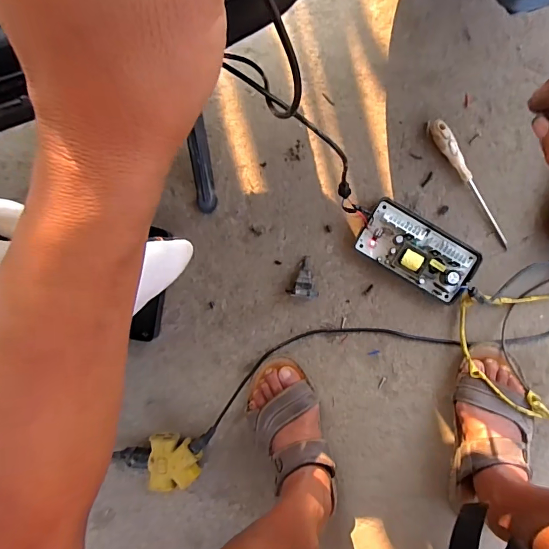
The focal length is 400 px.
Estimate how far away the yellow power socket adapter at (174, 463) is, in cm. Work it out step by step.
Edges: (172, 434), (171, 492)
Actual size across the line of sight ≈ 9.2 cm
Size in the image = sqrt((172 - 171)^2 + (492 - 434)^2) = 58 px
Distance from the camera = focal length * actual size / size in the image = 400 * 9.2 / 58 = 63.4 cm
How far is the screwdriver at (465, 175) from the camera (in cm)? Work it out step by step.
Edges: (427, 123), (507, 244)
Actual size across the line of sight ≈ 21.1 cm
Size in the image = sqrt((507 - 427)^2 + (244 - 123)^2) = 145 px
Distance from the camera = focal length * actual size / size in the image = 400 * 21.1 / 145 = 58.2 cm
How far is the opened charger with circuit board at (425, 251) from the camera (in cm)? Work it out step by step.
Edges: (367, 218), (470, 281)
Actual size across the line of sight ≈ 17.9 cm
Size in the image = sqrt((470 - 367)^2 + (281 - 218)^2) = 121 px
Distance from the camera = focal length * actual size / size in the image = 400 * 17.9 / 121 = 59.2 cm
